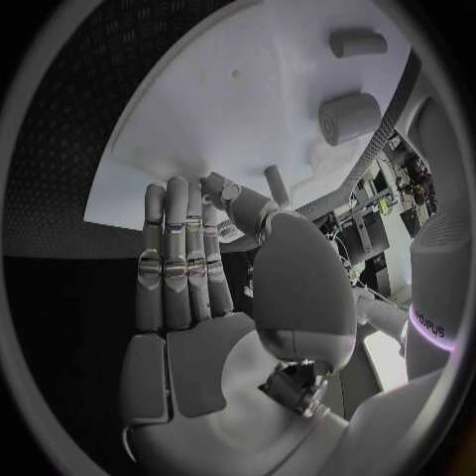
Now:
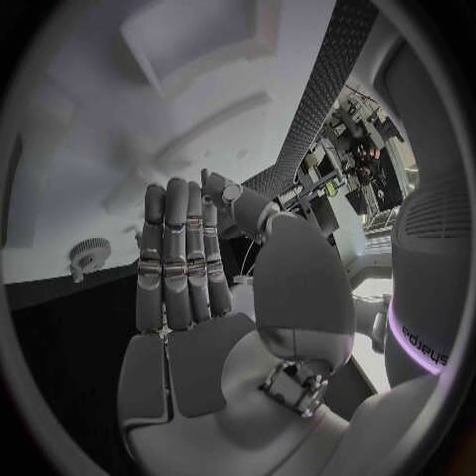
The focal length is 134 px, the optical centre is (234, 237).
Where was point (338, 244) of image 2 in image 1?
[388, 264]
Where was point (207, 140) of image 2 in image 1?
[315, 181]
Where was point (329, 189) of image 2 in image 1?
[382, 207]
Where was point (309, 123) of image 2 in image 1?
[363, 165]
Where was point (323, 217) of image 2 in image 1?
[375, 235]
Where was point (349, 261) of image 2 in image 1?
[398, 287]
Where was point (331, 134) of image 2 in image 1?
[387, 147]
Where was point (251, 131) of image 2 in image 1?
[332, 176]
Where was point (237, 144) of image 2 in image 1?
[325, 182]
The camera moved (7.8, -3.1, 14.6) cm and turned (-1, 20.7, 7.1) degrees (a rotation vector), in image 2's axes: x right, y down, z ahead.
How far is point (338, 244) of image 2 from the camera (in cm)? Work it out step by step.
Same point in image 1: (388, 264)
Lens distortion: too large to triangulate
Depth by eye ≈ 279.3 cm
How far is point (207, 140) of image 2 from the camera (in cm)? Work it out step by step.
Same point in image 1: (315, 181)
Lens distortion: too large to triangulate
Depth by eye ≈ 10.7 cm
